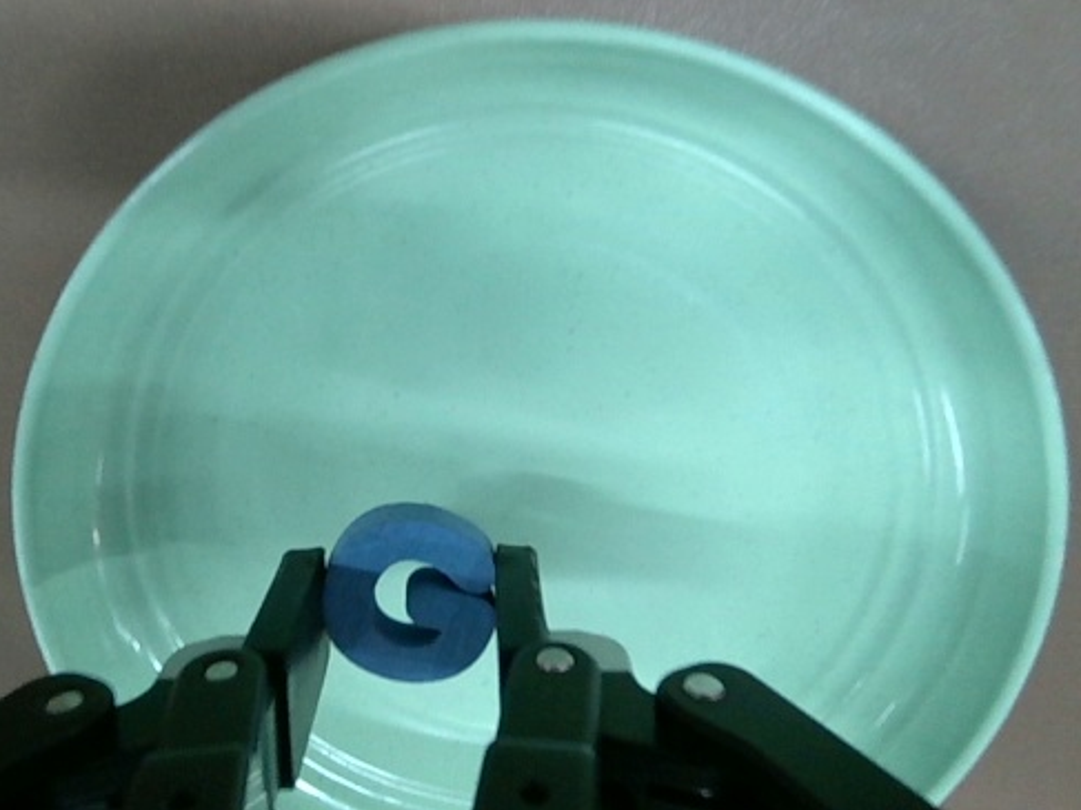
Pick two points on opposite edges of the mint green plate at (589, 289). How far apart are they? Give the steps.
Physical span: about 18.2 cm
Edges: (51, 320), (1064, 450)
Span in pixels = sqrt((1064 - 51)^2 + (450 - 320)^2) = 1021 px
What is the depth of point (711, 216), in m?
0.166
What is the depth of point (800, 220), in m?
0.163
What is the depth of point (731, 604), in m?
0.186
